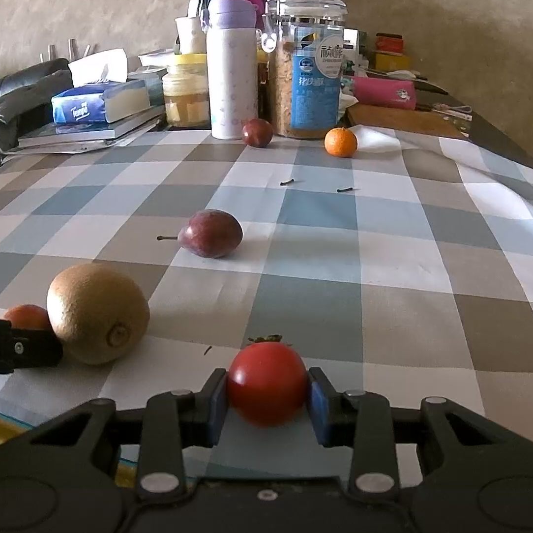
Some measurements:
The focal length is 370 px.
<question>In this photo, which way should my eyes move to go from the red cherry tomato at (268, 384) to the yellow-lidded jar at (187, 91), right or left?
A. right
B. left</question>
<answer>B</answer>
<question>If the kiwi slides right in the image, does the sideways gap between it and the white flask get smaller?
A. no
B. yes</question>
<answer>B</answer>
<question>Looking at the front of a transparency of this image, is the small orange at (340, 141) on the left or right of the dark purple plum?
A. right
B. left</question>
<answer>A</answer>
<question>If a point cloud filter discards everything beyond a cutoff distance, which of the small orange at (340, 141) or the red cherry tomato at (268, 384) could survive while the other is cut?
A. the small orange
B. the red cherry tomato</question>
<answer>B</answer>
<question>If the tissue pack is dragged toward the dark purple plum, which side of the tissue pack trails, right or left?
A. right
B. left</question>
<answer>B</answer>
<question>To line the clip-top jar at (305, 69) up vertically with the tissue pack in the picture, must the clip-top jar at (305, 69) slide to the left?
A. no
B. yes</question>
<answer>B</answer>
